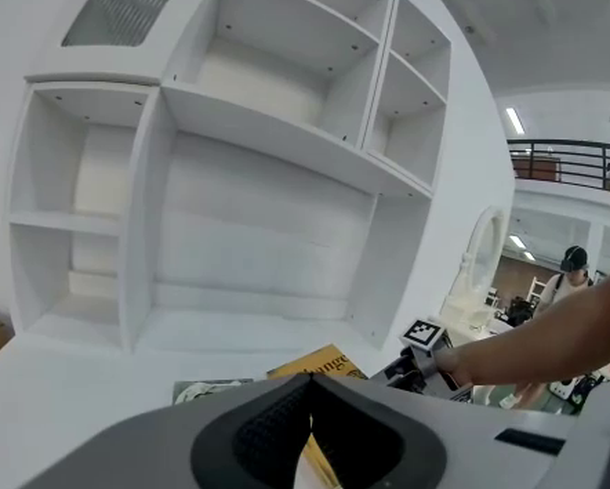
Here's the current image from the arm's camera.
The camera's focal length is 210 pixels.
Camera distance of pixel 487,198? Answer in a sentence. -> In camera coordinates, pixel 487,198 has a depth of 122.4 centimeters.
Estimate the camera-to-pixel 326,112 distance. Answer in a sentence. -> From the lens, pixel 326,112 is about 60.0 centimeters away.
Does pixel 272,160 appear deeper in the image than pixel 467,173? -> No
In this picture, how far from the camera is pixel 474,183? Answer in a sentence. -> Pixel 474,183 appears at a camera distance of 108.4 centimeters.
